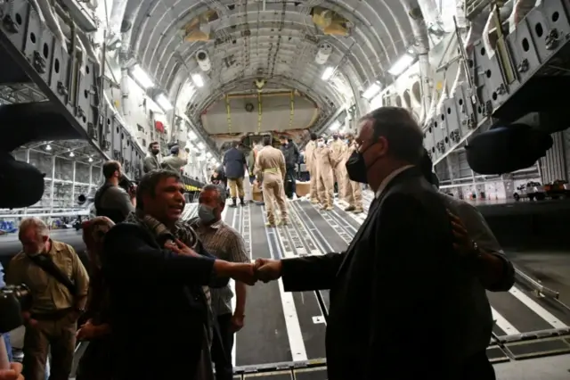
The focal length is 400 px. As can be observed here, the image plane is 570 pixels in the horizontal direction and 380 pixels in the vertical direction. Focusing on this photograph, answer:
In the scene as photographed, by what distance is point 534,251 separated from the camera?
6.35 m

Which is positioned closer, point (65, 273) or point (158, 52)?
point (65, 273)

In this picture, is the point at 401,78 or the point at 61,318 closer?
the point at 61,318

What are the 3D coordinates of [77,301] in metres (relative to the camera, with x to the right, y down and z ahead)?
(-1.93, 1.04, 3.76)

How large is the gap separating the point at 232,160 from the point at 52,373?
7152 mm

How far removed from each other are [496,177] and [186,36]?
38.6 ft

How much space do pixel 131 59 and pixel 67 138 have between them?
6645 millimetres

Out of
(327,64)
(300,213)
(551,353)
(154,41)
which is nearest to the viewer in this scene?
(551,353)

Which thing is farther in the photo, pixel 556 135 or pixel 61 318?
pixel 556 135

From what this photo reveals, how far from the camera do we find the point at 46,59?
4301 mm

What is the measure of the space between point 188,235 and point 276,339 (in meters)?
2.09

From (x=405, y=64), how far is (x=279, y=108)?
1309 cm

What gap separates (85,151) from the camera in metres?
12.1

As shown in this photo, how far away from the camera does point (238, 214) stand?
9.91 m

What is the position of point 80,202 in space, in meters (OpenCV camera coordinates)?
(-4.77, 0.30, 9.38)

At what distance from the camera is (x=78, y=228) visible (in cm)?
884

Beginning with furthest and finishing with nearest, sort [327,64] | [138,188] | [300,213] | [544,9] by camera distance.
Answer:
[327,64] → [300,213] → [544,9] → [138,188]

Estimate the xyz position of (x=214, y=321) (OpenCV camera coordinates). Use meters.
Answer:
(-0.41, 0.76, 2.32)

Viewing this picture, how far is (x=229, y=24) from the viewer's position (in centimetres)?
1576

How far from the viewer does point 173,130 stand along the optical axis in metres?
17.5

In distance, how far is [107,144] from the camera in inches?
241

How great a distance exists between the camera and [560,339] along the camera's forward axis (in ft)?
11.3

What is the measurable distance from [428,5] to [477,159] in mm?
6561
